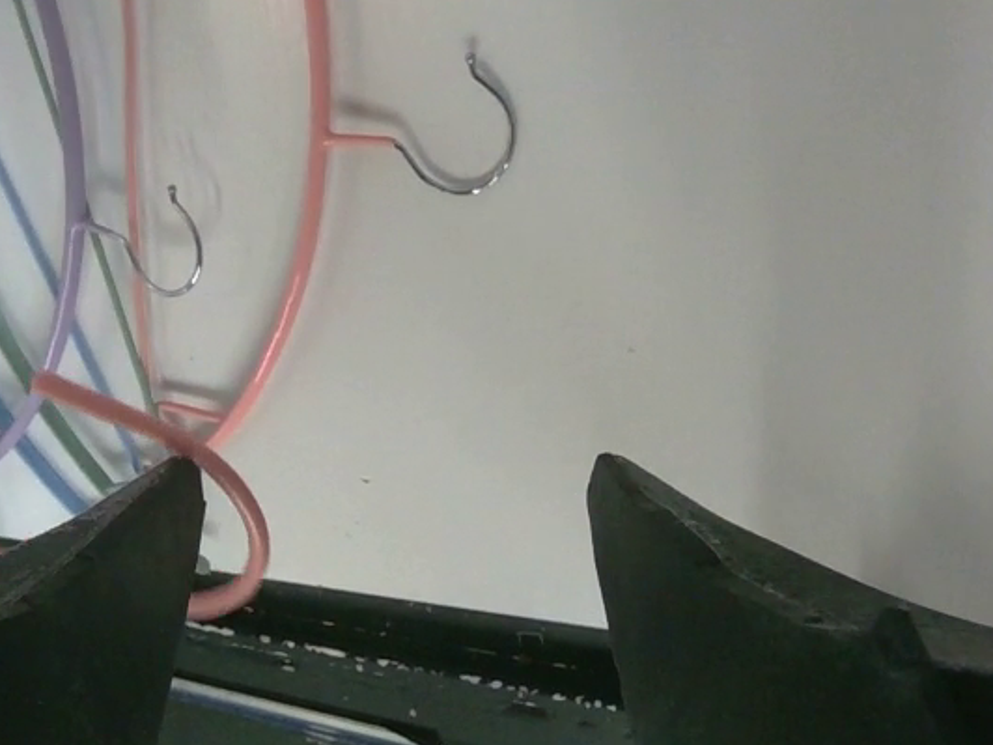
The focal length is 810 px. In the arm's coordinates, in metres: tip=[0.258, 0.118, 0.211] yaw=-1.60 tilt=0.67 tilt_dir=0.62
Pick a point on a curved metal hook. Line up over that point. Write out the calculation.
Curved metal hook: pixel (439, 183)
Where the gripper would land: (621, 249)
Offset right in the image ~ -0.078 m
Offset up in the image ~ 0.021 m
Image right, in the arm's axes = (cos(yaw), sin(yaw)) = (cos(-1.60), sin(-1.60)) = (-0.029, -1.000)
Image up, in the arm's axes = (-sin(yaw), cos(yaw)) = (1.000, -0.029)
Move = offset right * image right + offset up * image up = -0.078 * (-0.029, -1.000) + 0.021 * (1.000, -0.029) = (0.023, 0.077) m
Target = tip + move = (0.258, 0.118) + (0.023, 0.077) = (0.281, 0.195) m
Length of the move = sqrt(0.023**2 + 0.077**2) = 0.080 m
Lined up before the move (within 0.02 m)? 0.080 >= 0.02, so no
